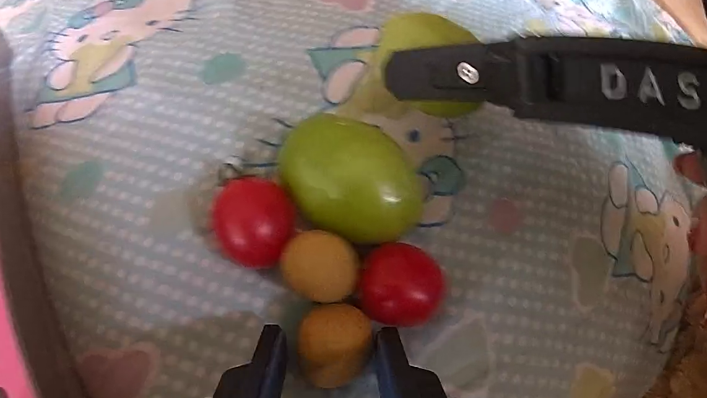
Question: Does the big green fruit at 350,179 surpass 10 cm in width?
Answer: No

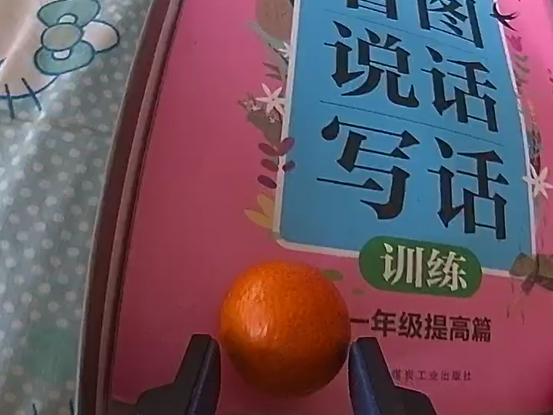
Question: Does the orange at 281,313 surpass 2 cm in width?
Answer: Yes

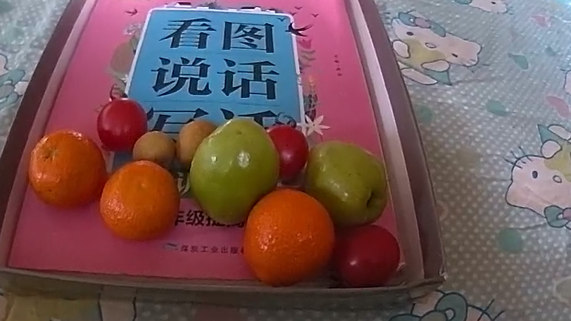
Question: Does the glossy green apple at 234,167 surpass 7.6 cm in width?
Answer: No

